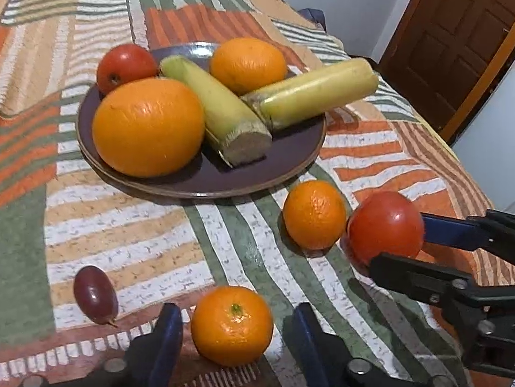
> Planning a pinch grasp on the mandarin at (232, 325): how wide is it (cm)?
I'd estimate 3.4 cm.
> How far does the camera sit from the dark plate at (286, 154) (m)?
Somewhere near 0.193 m.
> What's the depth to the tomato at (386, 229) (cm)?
It's roughly 14.1 cm from the lens.
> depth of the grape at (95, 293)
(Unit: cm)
11.9 cm.
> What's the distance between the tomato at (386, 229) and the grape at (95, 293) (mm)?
The distance is about 148 mm.
